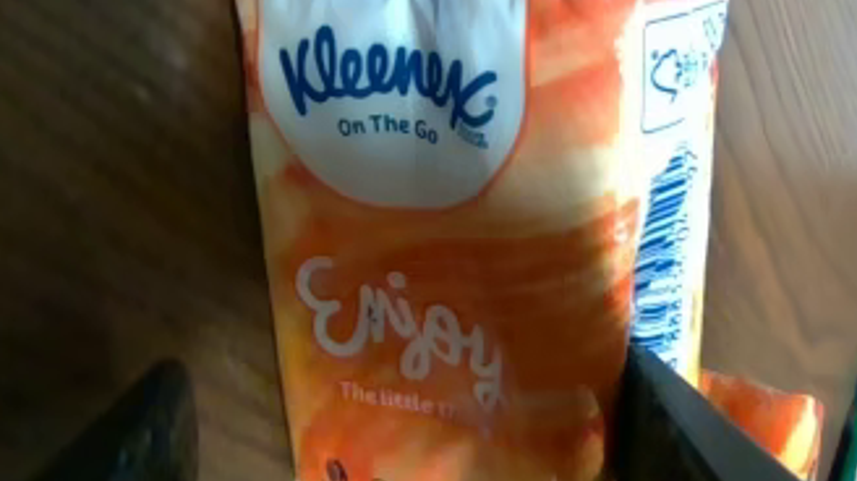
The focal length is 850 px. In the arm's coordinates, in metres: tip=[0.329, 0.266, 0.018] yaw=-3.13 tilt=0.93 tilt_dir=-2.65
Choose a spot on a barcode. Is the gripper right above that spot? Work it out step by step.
Barcode: at (664, 249)
Where the gripper would land: (385, 430)
Gap right in the image ≈ 0.014 m
Gap up in the image ≈ 0.022 m
Image right, in the arm's axes = (cos(yaw), sin(yaw)) = (cos(-3.13), sin(-3.13)) = (-1.000, -0.012)
Image up, in the arm's axes = (-sin(yaw), cos(yaw)) = (0.012, -1.000)
Move = gap right · image right + gap up · image up = 0.014 · (-1.000, -0.012) + 0.022 · (0.012, -1.000) = (-0.014, -0.022) m
Target = tip + move = (0.329, 0.266) + (-0.014, -0.022) = (0.315, 0.244) m
Distance to move = √((-0.014)² + (-0.022)²) = 0.026 m
Lined up (within 0.02 m)? 0.026 ≥ 0.02, so no
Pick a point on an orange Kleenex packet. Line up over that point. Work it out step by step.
Orange Kleenex packet: at (479, 82)
Where the gripper would land: (385, 430)
Gap right in the image ≈ -0.004 m
Gap up in the image ≈ 0.039 m
Image right, in the arm's axes = (cos(yaw), sin(yaw)) = (cos(-3.13), sin(-3.13)) = (-1.000, -0.012)
Image up, in the arm's axes = (-sin(yaw), cos(yaw)) = (0.012, -1.000)
Move = gap right · image right + gap up · image up = -0.004 · (-1.000, -0.012) + 0.039 · (0.012, -1.000) = (0.004, -0.039) m
Target = tip + move = (0.329, 0.266) + (0.004, -0.039) = (0.333, 0.227) m
Distance to move = √(0.004² + (-0.039)²) = 0.039 m
Lined up already (within 0.02 m)? 0.039 ≥ 0.02, so no
